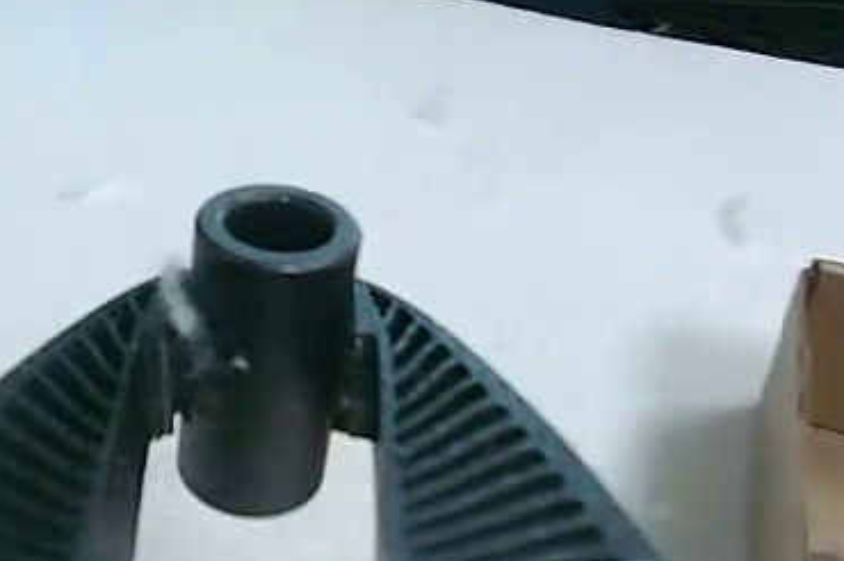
The black sleeve measures 20 mm across.
Relative to the camera, the black sleeve sits at a depth of 119 mm.
Tip to tip, the black sleeve measures about 41 mm.
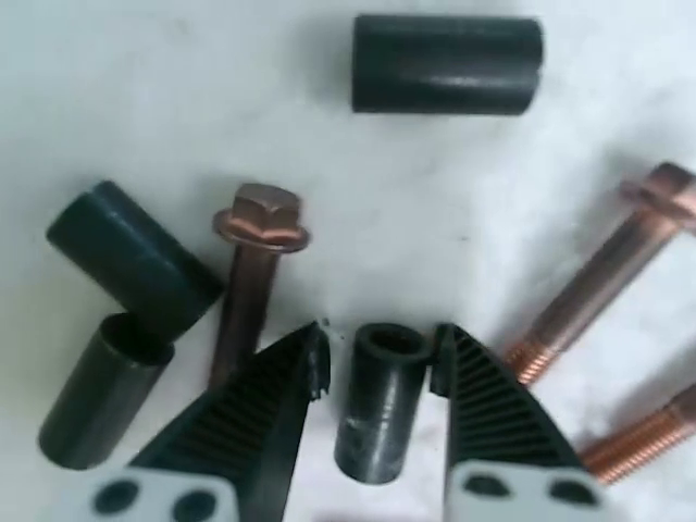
The upright-lying black sleeve measures 18 mm across.
Relative to the camera, the upright-lying black sleeve sits at a depth of 119 mm.
Tip to tip, the upright-lying black sleeve measures about 42 mm.
